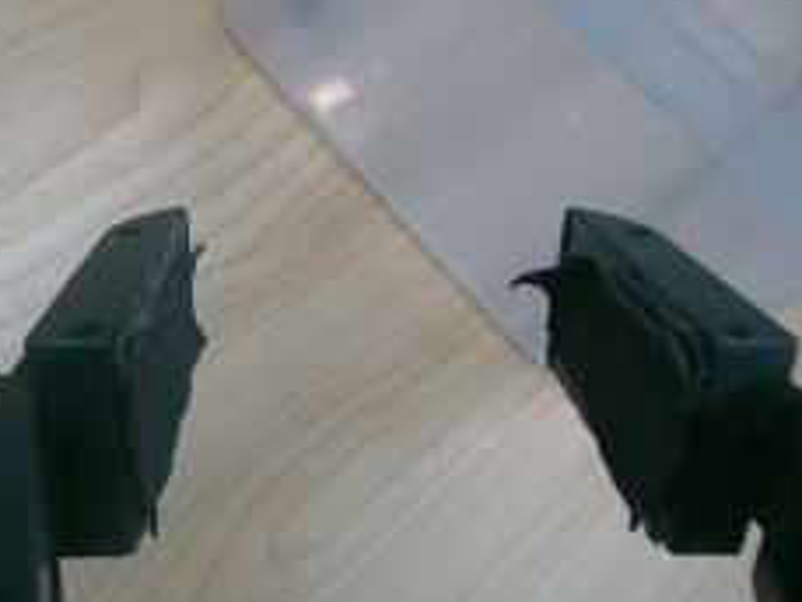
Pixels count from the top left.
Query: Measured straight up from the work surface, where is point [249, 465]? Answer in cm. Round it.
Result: approximately 0 centimeters
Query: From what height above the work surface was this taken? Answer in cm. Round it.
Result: approximately 18 centimeters
